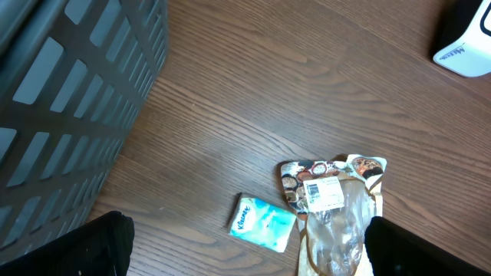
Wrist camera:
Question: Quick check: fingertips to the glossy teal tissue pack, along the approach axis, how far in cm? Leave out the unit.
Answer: 16.1

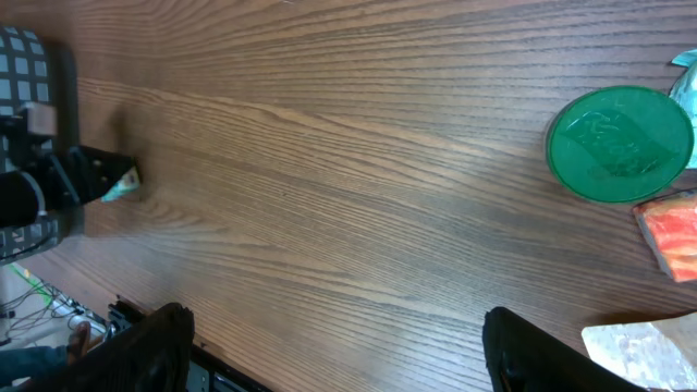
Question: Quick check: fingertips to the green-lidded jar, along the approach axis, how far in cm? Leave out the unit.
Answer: 11.7

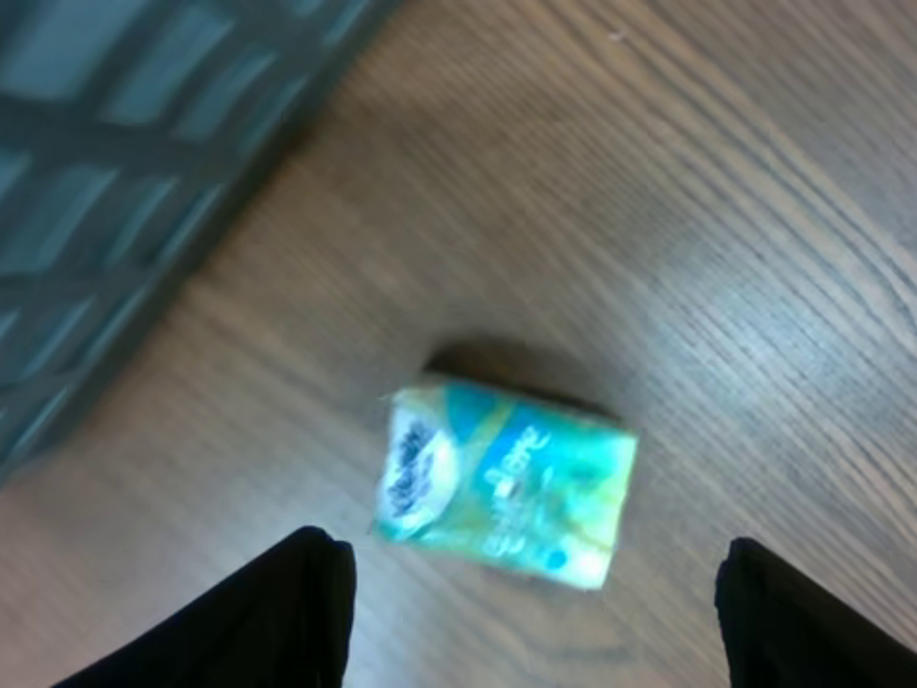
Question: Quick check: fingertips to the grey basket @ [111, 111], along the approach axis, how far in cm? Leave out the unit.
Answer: 4.8

